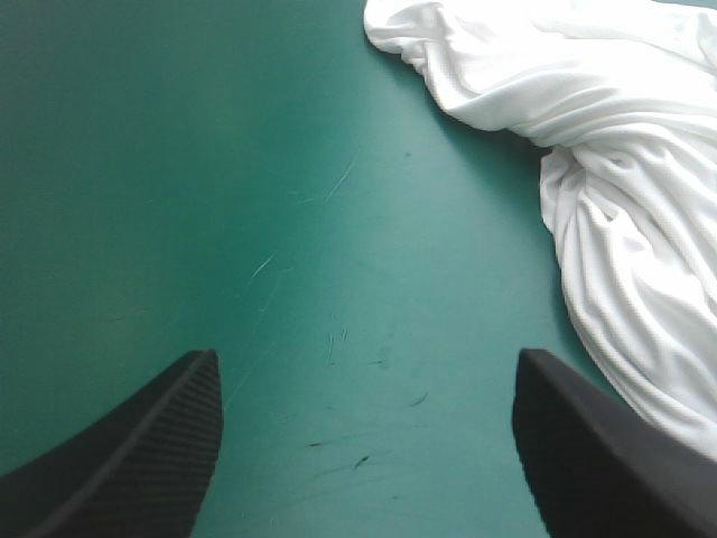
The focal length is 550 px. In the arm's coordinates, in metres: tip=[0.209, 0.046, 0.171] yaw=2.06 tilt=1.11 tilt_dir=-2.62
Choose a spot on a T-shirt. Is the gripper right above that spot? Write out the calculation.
T-shirt: at (627, 147)
Spot straight below the gripper: (372, 523)
Error right in the image ≈ 0.123 m
Error up in the image ≈ 0.155 m
Image right, in the arm's axes = (cos(yaw), sin(yaw)) = (cos(2.06), sin(2.06)) = (-0.470, 0.883)
Image up, in the arm's axes = (-sin(yaw), cos(yaw)) = (-0.883, -0.470)
Move = error right × image right + error up × image up = 0.123 × (-0.470, 0.883) + 0.155 × (-0.883, -0.470) = (-0.195, 0.036) m
Target = tip + move = (0.209, 0.046) + (-0.195, 0.036) = (0.014, 0.082) m
Length of the move = √((-0.195)² + 0.036²) = 0.198 m
Lined up (within 0.02 m)? 0.198 ≥ 0.02, so no
